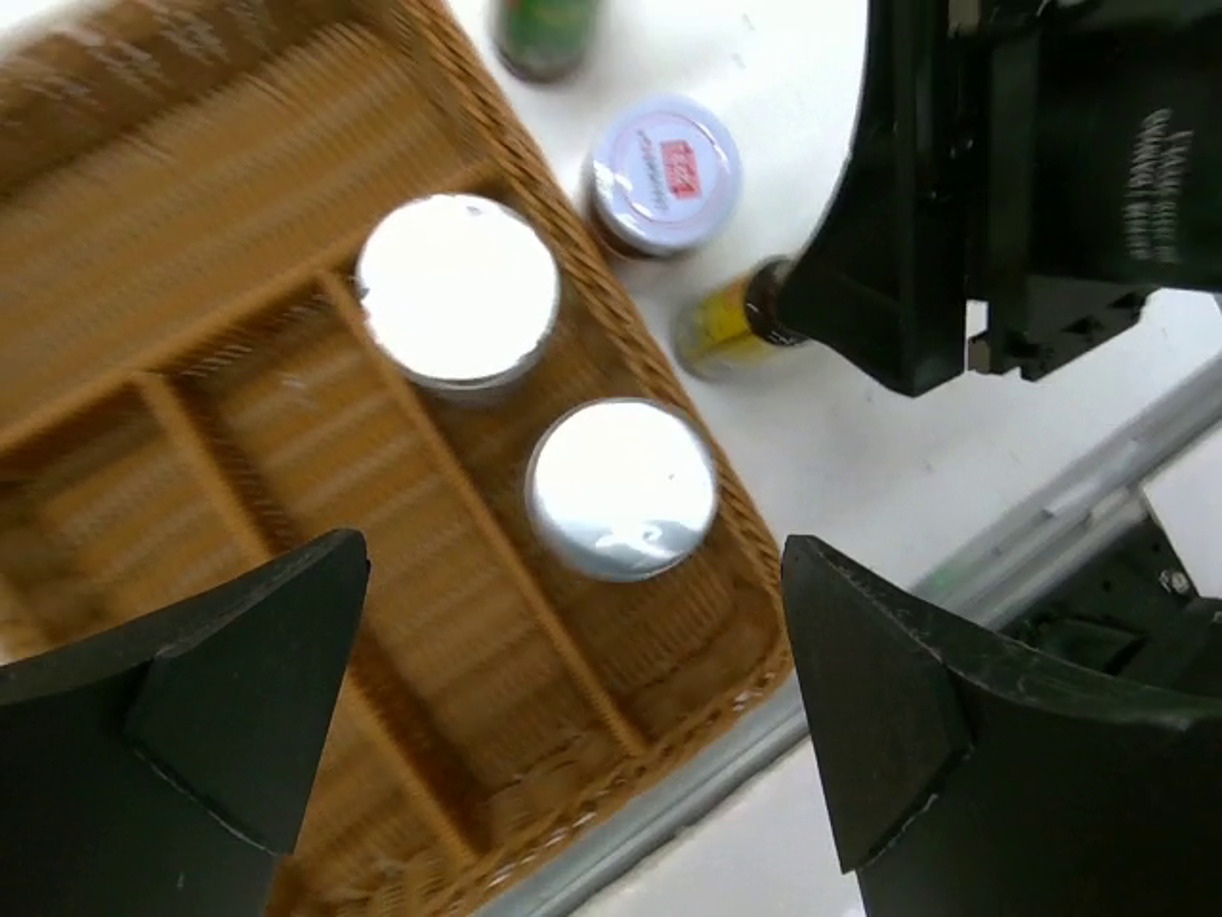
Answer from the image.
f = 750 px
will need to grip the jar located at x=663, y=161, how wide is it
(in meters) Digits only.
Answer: 0.063
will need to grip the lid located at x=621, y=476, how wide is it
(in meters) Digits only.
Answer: 0.060
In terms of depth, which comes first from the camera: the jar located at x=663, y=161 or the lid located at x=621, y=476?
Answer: lid
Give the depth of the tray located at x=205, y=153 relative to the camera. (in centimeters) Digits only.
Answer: 35.4
